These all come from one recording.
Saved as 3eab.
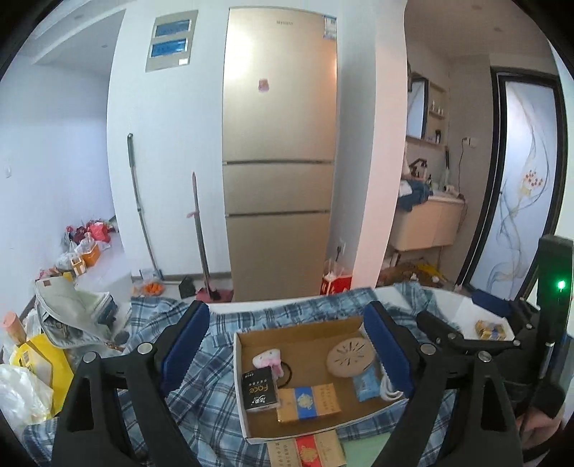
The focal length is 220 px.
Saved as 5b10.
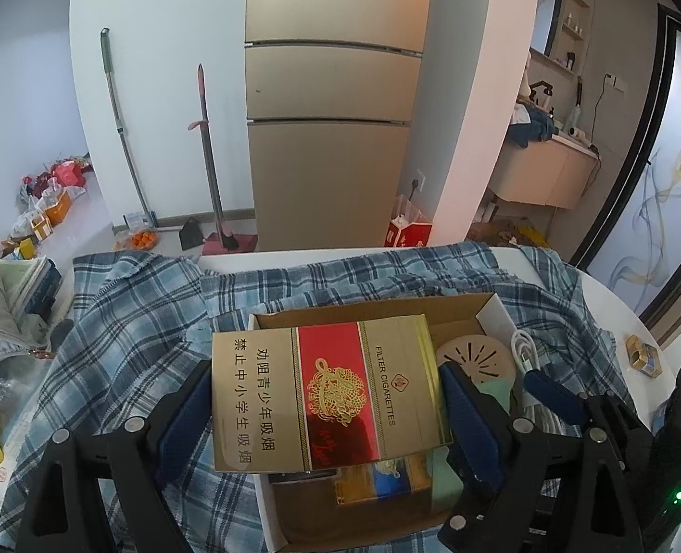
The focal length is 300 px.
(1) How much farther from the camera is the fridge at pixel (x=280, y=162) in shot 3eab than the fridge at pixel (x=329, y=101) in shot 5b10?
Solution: 17.8 cm.
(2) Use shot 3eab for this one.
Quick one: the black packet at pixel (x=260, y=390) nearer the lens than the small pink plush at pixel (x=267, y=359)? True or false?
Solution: True.
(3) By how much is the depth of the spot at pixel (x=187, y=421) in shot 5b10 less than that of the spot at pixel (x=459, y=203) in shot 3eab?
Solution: 127.2 cm.
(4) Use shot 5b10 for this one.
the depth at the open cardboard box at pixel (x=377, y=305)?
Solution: 25.7 cm.
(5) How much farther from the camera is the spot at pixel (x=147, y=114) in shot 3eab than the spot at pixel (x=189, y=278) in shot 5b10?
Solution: 78.4 cm.
